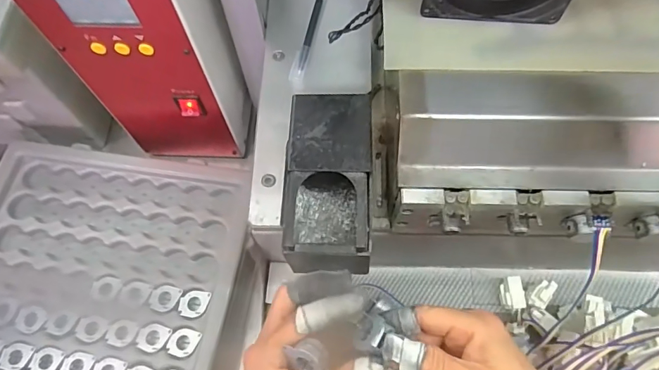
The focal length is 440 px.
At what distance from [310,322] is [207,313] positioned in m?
0.18

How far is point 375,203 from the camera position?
1.100 ft

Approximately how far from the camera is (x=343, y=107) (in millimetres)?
295

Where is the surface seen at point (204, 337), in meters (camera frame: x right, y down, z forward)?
(-0.115, 0.141, 0.402)

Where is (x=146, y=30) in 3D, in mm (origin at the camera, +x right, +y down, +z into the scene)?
(-142, -120, 338)

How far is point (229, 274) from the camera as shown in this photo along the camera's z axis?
428 mm

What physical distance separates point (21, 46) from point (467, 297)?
0.48 m

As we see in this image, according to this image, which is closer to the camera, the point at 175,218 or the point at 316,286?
the point at 316,286

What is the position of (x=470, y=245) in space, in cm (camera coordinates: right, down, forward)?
(13.9, 5.9, 42.8)

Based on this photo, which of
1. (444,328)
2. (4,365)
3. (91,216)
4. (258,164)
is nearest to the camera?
(444,328)

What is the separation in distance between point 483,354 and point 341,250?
103 millimetres

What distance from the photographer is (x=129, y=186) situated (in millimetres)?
488

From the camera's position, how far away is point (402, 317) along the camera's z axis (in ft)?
0.92

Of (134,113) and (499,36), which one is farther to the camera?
(134,113)

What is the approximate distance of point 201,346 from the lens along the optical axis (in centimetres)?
39.9

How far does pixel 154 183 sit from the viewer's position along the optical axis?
48.5 cm

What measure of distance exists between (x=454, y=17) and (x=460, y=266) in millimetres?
245

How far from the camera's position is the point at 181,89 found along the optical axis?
410mm

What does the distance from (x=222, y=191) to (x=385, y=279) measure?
0.652 ft

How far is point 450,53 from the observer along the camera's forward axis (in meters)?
0.28

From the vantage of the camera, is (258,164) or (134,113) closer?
(258,164)

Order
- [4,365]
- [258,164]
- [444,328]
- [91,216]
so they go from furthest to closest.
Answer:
[91,216] → [4,365] → [258,164] → [444,328]

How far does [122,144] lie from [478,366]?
0.52 metres
